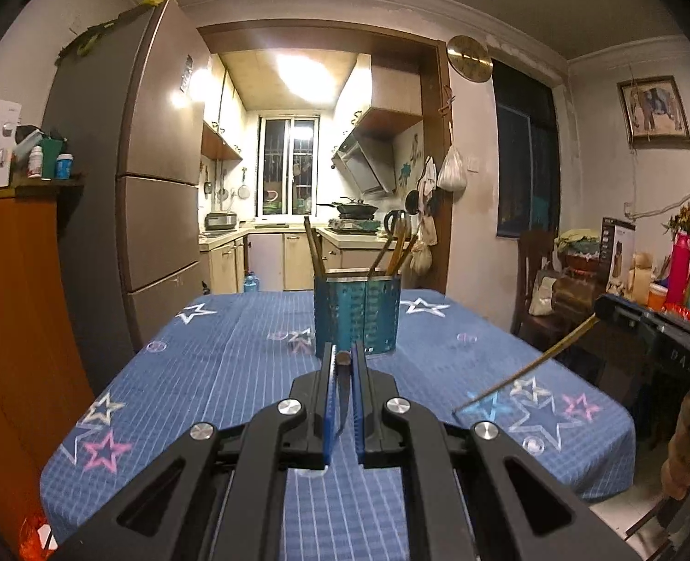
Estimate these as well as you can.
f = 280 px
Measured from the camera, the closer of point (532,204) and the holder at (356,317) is the holder at (356,317).
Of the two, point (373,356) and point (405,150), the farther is point (405,150).
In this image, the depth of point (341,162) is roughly 3.10 m.
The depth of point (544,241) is 1.64 m.
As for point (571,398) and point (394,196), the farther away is point (394,196).
